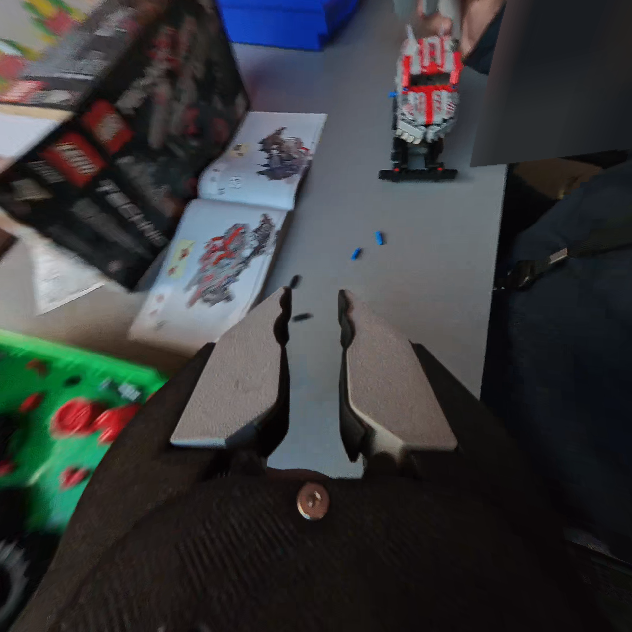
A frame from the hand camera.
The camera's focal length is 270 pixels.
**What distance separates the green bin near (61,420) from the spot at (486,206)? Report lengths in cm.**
approximately 47.4 centimetres

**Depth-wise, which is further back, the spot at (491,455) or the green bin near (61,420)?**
the green bin near (61,420)

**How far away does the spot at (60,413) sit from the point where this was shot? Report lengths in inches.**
approximately 9.3 inches

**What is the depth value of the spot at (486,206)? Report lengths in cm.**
approximately 30.0 centimetres

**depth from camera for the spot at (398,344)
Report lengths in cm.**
approximately 9.4 centimetres

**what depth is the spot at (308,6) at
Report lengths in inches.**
approximately 16.1 inches

